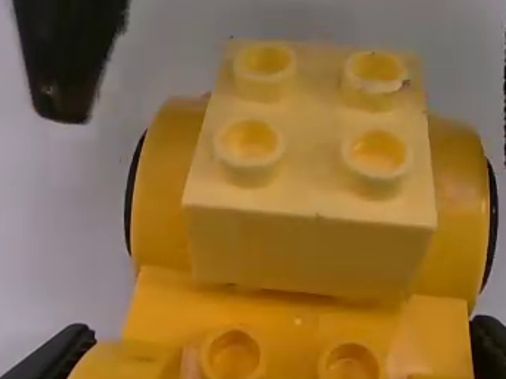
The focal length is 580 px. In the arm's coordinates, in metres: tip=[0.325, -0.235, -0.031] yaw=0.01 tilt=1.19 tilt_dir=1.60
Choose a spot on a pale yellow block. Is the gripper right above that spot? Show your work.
Pale yellow block: at (307, 173)
Spot straight below the gripper: (278, 353)
Offset right in the picture ≈ 0.005 m
Offset up in the picture ≈ 0.009 m
Picture right, in the arm's axes = (cos(yaw), sin(yaw)) = (cos(0.01), sin(0.01)) = (1.000, 0.010)
Picture up, in the arm's axes = (-sin(yaw), cos(yaw)) = (-0.010, 1.000)
Move = offset right × picture right + offset up × picture up = 0.005 × (1.000, 0.010) + 0.009 × (-0.010, 1.000) = (0.005, 0.009) m
Goal = tip + move = (0.325, -0.235) + (0.005, 0.009) = (0.330, -0.226) m
Length of the move = √(0.005² + 0.009²) = 0.010 m
Lined up (within 0.02 m)? 0.010 < 0.02, so yes
